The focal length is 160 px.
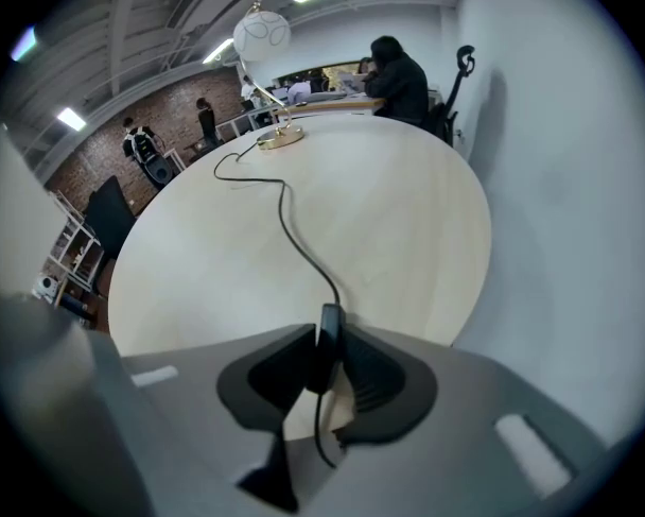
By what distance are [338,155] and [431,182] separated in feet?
0.596

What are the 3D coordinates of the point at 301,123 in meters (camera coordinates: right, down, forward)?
(-0.088, -0.537, 0.515)

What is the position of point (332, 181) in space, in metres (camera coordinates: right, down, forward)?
(0.015, -0.121, 0.232)

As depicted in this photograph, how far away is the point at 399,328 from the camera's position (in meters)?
0.111

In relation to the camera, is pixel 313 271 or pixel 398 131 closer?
pixel 313 271

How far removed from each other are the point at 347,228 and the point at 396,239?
0.177 ft

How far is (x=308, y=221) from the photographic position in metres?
0.191

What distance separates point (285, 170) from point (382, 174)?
0.182 m

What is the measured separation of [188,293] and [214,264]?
0.051 m

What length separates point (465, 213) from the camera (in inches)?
6.12

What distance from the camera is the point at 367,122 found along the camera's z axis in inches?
15.97

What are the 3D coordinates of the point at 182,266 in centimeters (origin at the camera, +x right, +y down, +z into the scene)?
(-20.5, 1.5, 19.4)

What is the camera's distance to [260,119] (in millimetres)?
3025

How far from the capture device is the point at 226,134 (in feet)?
10.965

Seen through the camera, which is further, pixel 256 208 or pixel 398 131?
pixel 398 131

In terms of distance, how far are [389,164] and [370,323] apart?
259 millimetres

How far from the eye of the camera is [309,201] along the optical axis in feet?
0.698

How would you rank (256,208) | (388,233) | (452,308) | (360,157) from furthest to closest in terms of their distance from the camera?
(360,157) → (256,208) → (388,233) → (452,308)

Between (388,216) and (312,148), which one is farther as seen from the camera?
(312,148)

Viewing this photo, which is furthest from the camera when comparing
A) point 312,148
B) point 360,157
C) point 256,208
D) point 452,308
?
point 312,148

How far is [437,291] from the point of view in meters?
0.119

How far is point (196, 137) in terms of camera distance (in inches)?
113.93
